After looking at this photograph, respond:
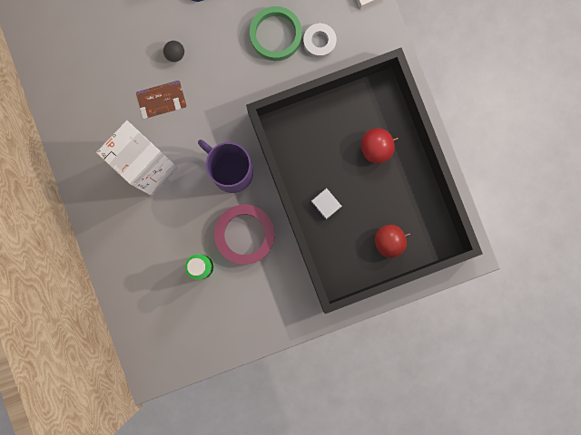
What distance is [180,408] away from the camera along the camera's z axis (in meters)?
2.15

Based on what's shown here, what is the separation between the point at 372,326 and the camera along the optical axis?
217.0 centimetres

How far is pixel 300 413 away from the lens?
215.2 centimetres

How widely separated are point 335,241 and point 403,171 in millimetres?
184

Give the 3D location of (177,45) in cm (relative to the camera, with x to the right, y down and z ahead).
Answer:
(-21.0, -31.9, 142.5)

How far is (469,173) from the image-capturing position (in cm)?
220.0

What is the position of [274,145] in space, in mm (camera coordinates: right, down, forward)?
(-30, -136, 1448)

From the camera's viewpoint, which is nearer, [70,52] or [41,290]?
[41,290]

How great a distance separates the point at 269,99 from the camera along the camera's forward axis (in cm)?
138.1

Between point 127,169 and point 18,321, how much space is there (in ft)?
1.10

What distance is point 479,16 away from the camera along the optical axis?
7.317ft

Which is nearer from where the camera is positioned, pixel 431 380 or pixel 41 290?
pixel 41 290

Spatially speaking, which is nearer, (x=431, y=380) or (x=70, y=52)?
(x=70, y=52)

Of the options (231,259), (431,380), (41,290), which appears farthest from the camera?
(431,380)

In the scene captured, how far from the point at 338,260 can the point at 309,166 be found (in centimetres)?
18.5

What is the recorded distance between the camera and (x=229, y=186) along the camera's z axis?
1332mm

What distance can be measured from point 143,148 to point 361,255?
0.46 m

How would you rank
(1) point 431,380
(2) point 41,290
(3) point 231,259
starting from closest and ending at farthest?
(2) point 41,290
(3) point 231,259
(1) point 431,380

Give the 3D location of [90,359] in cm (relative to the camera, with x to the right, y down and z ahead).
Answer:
(-32.4, 23.0, 124.4)

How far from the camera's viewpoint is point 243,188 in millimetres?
1421

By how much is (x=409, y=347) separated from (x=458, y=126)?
0.65 metres

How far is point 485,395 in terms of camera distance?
85.02 inches

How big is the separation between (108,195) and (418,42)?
1155 millimetres
